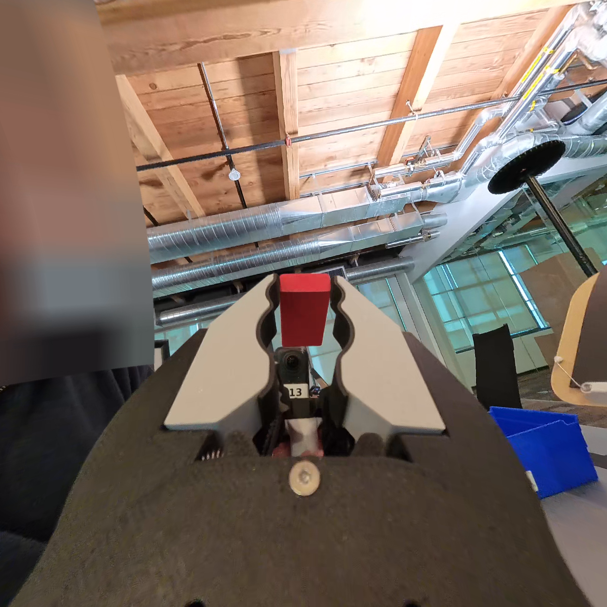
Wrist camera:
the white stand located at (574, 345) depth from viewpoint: 38.5 centimeters
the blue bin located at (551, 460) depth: 42.9 centimeters
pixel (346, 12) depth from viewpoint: 147.8 centimeters
